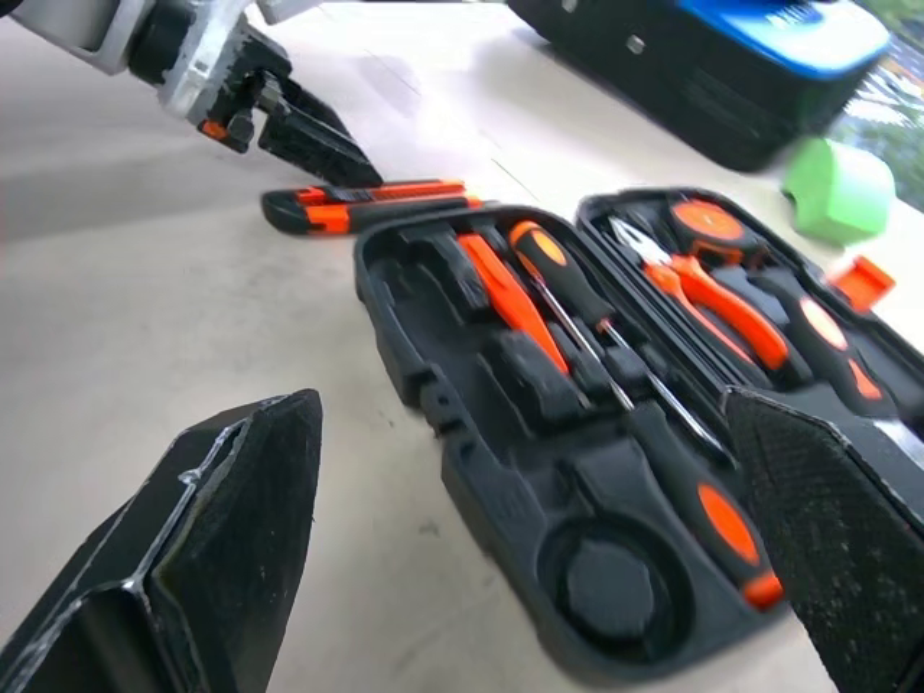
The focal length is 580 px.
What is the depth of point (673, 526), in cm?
22.3
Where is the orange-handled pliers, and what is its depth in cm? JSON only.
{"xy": [679, 275], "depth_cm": 33.3}
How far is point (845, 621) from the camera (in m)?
0.07
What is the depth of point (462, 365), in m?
0.28
